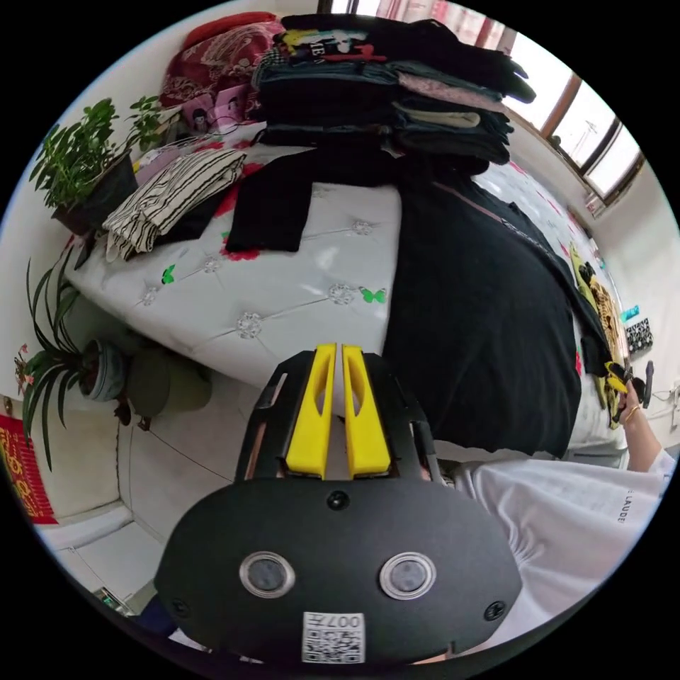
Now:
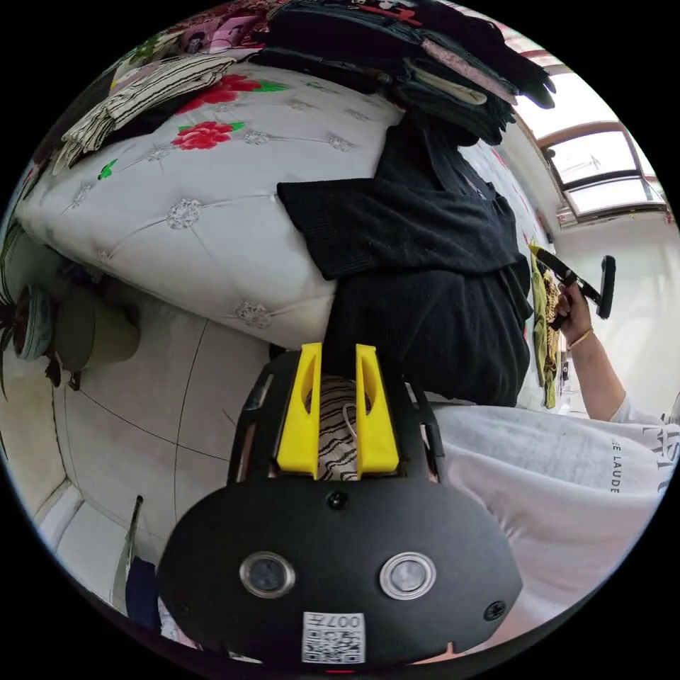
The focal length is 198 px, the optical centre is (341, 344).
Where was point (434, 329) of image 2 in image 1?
[468, 391]
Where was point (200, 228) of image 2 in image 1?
[264, 337]
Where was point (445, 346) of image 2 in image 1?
[481, 403]
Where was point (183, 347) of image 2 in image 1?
[252, 399]
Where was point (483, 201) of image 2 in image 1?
[509, 231]
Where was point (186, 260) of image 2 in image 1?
[257, 361]
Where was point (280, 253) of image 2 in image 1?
hidden
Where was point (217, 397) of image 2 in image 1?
hidden
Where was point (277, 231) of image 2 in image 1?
[324, 333]
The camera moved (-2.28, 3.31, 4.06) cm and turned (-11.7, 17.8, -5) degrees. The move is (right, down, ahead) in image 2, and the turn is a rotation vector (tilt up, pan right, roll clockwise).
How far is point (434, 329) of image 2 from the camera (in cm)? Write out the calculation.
In image 1: (468, 391)
Lens distortion: too large to triangulate
Estimated depth ≈ 18.6 cm
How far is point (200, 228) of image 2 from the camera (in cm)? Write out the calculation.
In image 1: (264, 337)
Lens distortion: too large to triangulate
Estimated depth ≈ 10.9 cm
